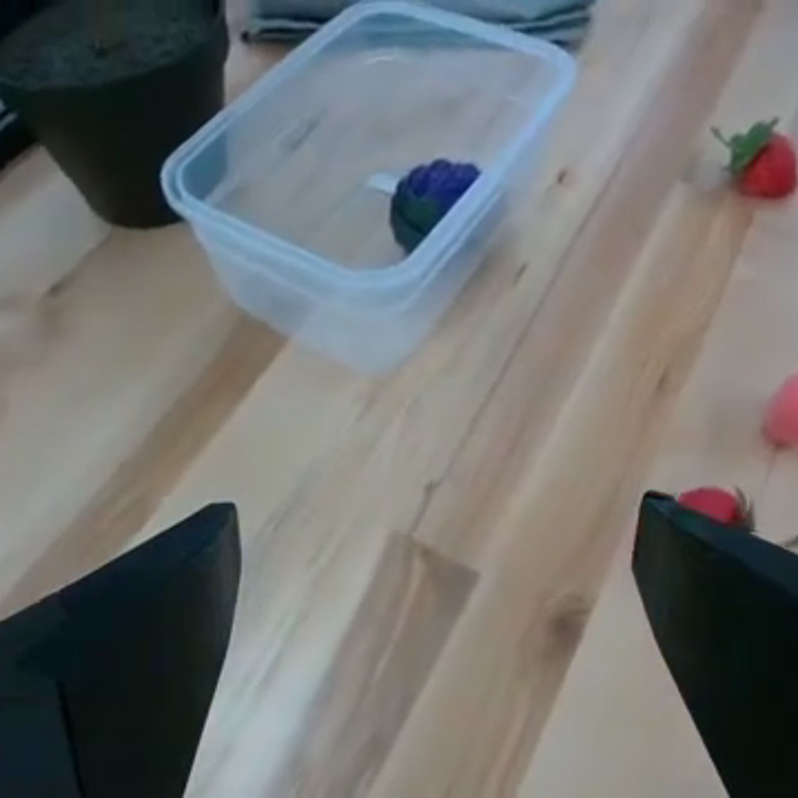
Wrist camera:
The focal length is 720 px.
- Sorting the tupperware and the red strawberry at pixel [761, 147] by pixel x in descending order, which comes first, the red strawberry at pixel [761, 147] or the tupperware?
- the red strawberry
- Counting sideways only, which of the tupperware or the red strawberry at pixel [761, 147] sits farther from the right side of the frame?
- the tupperware
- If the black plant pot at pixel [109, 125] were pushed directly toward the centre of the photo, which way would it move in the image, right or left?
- right
